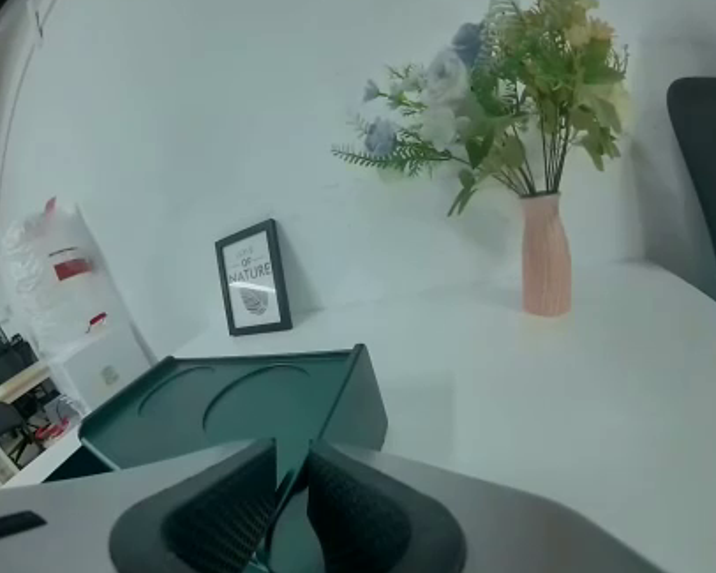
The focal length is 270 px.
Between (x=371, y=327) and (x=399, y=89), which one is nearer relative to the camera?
(x=399, y=89)

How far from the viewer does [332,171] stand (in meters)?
0.41

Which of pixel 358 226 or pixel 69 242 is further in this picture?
pixel 69 242

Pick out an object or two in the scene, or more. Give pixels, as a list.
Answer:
- box (219, 401)

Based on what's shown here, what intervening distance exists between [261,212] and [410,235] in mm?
265

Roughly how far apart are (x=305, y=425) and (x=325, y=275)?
364 millimetres

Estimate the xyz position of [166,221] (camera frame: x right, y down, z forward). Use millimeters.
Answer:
(-449, -169, 526)

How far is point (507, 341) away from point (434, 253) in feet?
0.61

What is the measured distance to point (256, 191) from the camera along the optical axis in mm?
452

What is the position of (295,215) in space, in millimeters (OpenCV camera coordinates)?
(-106, -126, 454)

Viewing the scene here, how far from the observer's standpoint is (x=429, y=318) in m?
0.37

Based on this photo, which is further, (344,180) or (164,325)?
(164,325)

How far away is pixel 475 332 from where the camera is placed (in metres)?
0.30

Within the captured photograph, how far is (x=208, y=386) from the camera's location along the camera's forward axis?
19.0 centimetres

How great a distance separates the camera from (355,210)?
0.43m

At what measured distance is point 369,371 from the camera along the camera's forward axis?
0.546 feet

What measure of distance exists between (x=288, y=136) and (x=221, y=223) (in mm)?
223

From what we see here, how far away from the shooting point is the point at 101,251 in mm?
637
